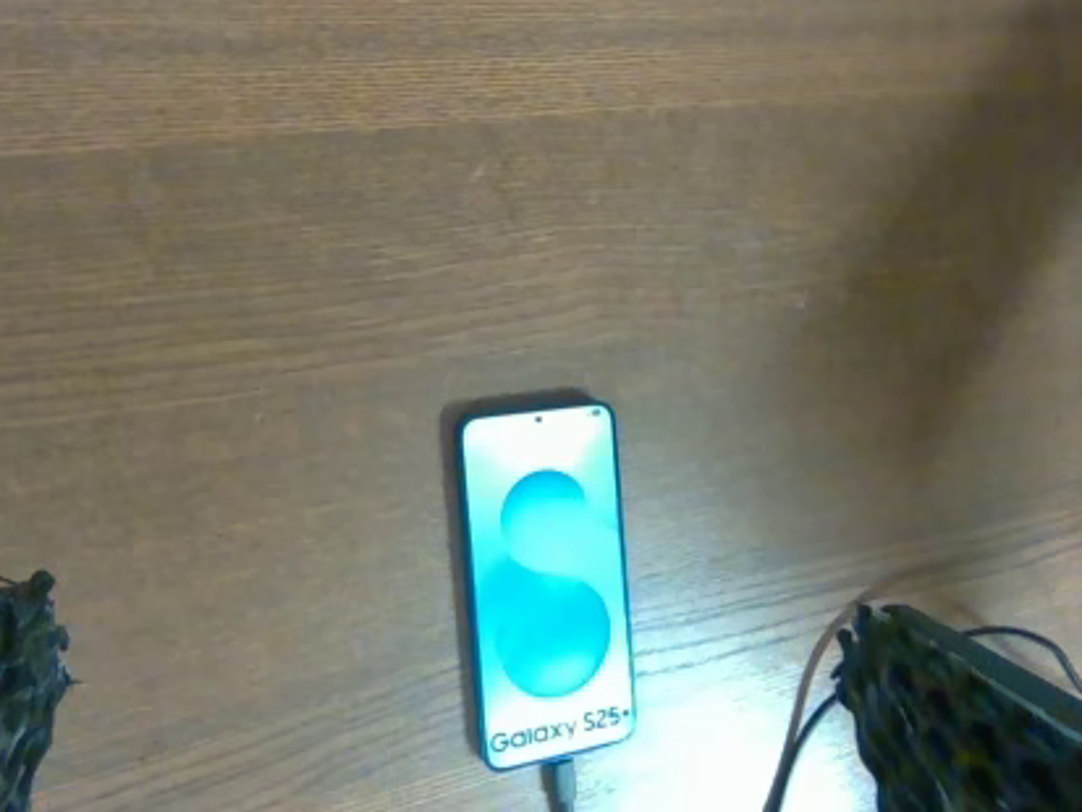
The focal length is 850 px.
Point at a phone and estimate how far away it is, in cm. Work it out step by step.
Location: (535, 457)
Endpoints: (533, 413), (560, 755)
Size in pixels = sqrt((560 - 533)^2 + (755 - 413)^2) = 343 px
Real size ≈ 15.4 cm
Distance from the camera = focal length * real size / size in pixels = 850 * 15.4 / 343 = 38.2 cm
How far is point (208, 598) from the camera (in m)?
0.341
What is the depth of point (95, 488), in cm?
33.0
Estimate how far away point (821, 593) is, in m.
0.437
